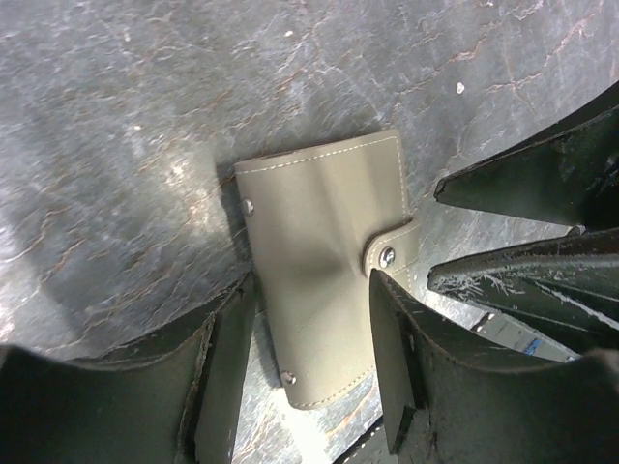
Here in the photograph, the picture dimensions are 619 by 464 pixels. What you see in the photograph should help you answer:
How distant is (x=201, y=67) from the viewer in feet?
0.431

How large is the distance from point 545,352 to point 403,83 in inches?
10.27

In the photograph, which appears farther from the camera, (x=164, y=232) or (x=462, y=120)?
(x=462, y=120)

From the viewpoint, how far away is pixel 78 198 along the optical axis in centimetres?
11.6

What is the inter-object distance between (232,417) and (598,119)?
17.5cm

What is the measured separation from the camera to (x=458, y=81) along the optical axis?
212mm

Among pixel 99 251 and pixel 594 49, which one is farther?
pixel 594 49

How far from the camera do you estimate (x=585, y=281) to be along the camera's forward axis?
13.0cm

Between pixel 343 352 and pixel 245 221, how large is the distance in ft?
0.230

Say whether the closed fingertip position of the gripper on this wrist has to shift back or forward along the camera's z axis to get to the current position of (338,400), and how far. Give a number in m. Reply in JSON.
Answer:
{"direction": "forward", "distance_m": 0.042}

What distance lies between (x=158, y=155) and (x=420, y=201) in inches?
5.35

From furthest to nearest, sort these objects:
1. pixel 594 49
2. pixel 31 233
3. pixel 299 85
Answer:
pixel 594 49, pixel 299 85, pixel 31 233

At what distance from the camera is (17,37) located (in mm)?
103

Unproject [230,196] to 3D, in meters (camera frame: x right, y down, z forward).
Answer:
(-0.032, -0.014, 0.144)

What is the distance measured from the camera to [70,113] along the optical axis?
0.112 m

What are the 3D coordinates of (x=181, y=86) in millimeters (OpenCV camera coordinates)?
(-46, -50, 128)

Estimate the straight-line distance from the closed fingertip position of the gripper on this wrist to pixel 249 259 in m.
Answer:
0.026

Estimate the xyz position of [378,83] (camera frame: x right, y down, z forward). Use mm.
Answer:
(30, -71, 178)

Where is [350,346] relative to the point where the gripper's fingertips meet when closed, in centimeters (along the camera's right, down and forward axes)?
(1.7, 3.0, 1.6)

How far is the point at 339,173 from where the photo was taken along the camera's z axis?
0.147 m

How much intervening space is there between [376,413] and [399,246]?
0.332 feet

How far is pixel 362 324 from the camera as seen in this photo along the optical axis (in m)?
0.168

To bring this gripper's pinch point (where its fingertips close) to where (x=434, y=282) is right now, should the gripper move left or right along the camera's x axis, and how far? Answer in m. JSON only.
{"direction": "right", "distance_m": 0.051}

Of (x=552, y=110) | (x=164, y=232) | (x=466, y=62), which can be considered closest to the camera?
(x=164, y=232)

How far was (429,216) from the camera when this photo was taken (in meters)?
0.212

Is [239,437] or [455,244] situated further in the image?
[455,244]

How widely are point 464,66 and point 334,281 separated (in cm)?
15.0
